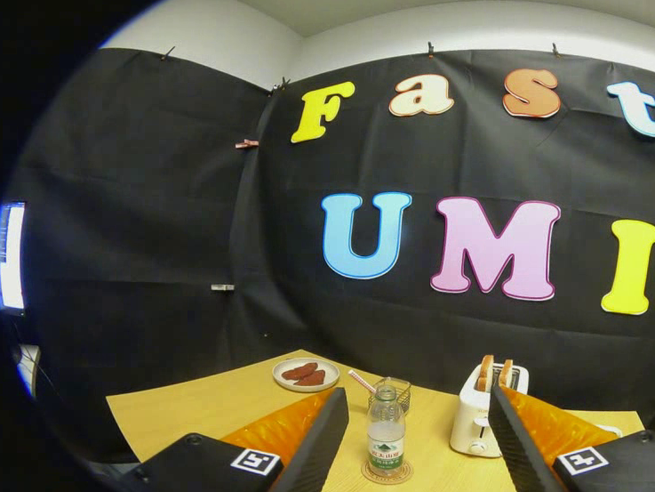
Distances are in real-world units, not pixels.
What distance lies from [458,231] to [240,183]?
99.2 cm

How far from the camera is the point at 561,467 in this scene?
0.037m

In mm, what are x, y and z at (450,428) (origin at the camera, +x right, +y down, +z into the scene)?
(217, 426, 442)

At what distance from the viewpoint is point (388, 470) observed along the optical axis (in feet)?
1.033

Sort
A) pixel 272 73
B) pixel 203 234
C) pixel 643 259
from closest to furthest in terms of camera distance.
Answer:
pixel 643 259 < pixel 203 234 < pixel 272 73

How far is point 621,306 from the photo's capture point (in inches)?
16.59

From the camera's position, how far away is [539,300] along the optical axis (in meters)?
0.563

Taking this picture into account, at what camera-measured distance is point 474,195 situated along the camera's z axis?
702 millimetres

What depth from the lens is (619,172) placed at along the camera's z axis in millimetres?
454

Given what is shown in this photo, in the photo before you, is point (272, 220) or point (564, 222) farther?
point (272, 220)

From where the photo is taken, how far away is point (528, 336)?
1.864 feet

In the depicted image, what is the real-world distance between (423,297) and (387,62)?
1.055 metres

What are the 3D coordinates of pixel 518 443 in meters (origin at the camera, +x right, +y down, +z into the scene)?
(0.061, 0.082, 0.063)

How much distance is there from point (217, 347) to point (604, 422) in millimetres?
1394

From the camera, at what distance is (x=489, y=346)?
2.062 ft

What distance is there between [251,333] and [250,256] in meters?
0.368

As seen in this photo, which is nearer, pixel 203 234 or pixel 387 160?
pixel 387 160

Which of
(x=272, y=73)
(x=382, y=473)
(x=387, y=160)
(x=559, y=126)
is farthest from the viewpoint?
(x=272, y=73)

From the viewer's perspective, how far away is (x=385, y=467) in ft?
1.031

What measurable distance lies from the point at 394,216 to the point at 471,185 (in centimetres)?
24.8

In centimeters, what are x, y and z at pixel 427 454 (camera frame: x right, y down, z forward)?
(14.2, 42.4, 36.9)

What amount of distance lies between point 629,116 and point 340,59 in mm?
1250

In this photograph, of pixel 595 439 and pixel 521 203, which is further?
pixel 521 203
